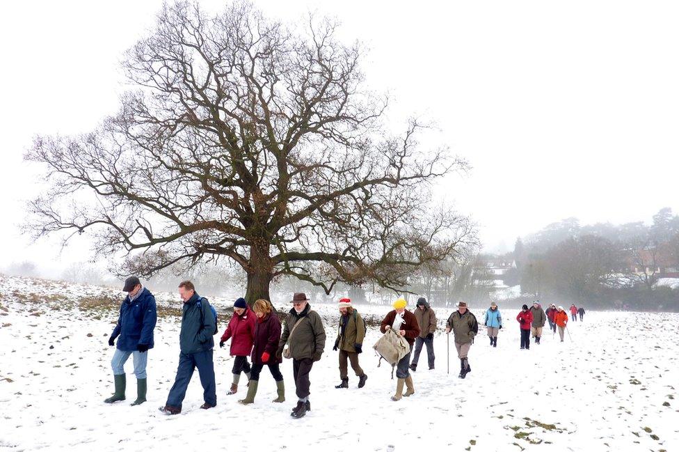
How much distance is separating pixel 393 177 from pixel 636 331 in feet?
62.8

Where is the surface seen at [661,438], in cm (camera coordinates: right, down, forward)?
(482, 317, 572)

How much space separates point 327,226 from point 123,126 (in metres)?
10.1

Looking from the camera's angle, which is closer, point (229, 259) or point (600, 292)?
point (229, 259)

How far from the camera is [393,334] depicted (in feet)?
25.1

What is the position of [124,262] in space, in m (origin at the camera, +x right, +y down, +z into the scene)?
(-10.71, 1.84, 19.12)

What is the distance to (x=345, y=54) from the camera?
19484mm

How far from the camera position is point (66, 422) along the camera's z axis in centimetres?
575

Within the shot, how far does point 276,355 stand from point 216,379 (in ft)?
10.1

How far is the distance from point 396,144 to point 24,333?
16.3 meters

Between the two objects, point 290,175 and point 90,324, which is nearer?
point 90,324

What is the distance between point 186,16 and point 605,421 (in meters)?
22.0

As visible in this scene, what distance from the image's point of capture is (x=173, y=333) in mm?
12711

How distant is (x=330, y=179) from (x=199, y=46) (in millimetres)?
9507

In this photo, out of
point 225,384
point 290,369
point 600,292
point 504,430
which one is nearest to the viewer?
point 504,430

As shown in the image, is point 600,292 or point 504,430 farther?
point 600,292

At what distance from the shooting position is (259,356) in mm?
6684

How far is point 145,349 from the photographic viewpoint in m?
6.34

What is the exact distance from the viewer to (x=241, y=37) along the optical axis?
19141 mm

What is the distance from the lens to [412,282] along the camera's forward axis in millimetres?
56375

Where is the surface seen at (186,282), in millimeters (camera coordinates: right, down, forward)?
(-2531, 930, 6320)

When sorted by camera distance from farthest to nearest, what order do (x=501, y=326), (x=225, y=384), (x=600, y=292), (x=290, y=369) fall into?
(x=600, y=292), (x=501, y=326), (x=290, y=369), (x=225, y=384)

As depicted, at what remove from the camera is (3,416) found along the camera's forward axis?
5824 mm
